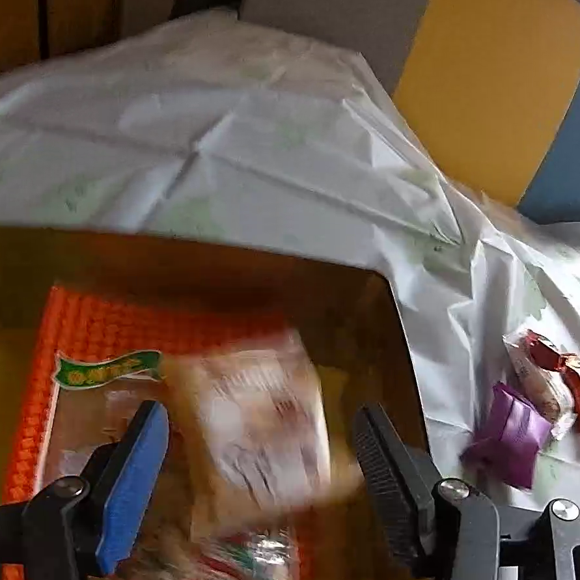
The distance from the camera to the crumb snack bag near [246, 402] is 16 cm.
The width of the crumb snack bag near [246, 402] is 6 cm.
